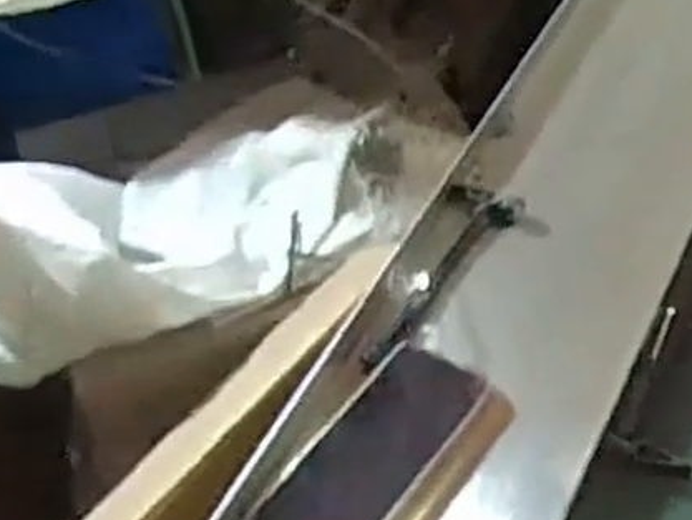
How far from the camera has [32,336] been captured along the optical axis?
4.023 feet

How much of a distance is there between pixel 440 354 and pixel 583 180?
0.182m

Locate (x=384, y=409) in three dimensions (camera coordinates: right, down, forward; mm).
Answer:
(25, 96, 705)

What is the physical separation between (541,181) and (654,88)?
0.449 feet

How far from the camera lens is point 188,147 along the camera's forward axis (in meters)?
1.470

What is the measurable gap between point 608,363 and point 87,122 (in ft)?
3.477

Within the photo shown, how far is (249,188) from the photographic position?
136.9cm

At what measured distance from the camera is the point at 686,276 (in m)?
0.737

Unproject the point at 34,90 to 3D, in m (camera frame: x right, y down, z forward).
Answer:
(-0.415, -0.229, 1.535)

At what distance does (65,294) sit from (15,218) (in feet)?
0.302

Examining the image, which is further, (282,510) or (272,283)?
(272,283)

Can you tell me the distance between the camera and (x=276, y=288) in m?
1.253

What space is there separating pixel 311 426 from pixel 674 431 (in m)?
0.232

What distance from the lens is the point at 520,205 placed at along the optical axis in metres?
0.803

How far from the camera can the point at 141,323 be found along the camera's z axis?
117.1cm

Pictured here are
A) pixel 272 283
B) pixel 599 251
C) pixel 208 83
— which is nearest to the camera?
pixel 599 251

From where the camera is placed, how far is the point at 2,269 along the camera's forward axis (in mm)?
1214

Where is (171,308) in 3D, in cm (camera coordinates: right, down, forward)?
(-17.9, 5.0, 118.0)

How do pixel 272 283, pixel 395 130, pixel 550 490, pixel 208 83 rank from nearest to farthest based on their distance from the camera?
pixel 550 490 < pixel 272 283 < pixel 395 130 < pixel 208 83

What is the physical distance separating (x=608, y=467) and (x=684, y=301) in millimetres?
132

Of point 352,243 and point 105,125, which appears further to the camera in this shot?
point 105,125

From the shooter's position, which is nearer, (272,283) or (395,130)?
(272,283)

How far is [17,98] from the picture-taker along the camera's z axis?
1574 millimetres
